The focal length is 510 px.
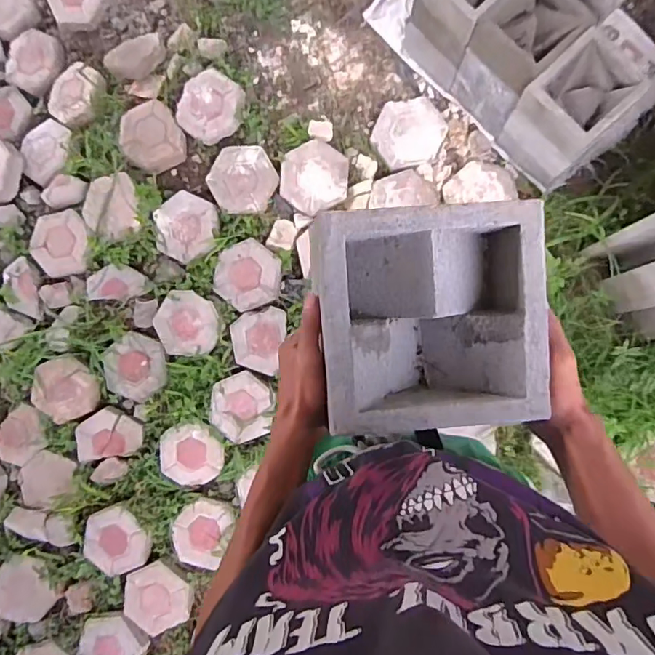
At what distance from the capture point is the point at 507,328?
0.48 m

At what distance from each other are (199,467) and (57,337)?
57.7 cm

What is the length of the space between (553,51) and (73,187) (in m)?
1.36

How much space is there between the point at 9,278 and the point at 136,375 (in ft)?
1.62

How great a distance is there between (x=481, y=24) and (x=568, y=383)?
112.3 cm

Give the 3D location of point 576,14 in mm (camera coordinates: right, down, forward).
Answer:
(571, -721, 1277)

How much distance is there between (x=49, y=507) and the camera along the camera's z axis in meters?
1.42

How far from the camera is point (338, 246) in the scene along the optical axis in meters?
0.45

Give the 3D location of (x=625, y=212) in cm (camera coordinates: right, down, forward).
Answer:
(76.5, -29.2, 140.4)

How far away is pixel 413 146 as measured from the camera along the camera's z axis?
1.51m

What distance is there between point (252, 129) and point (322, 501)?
4.489 ft

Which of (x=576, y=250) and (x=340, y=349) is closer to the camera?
(x=340, y=349)

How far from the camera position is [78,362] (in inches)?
57.52

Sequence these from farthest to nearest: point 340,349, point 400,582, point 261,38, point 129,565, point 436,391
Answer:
point 261,38 → point 129,565 → point 436,391 → point 340,349 → point 400,582

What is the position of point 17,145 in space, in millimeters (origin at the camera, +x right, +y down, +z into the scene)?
(-991, -575, 1592)

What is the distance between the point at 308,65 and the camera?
157.4 cm

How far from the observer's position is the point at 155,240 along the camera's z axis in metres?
1.50

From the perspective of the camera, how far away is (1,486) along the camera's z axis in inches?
57.25

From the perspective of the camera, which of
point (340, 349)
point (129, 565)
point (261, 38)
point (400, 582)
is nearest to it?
point (400, 582)

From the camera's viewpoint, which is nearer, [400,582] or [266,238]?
[400,582]

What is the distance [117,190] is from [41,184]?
0.882 ft

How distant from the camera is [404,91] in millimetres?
1564
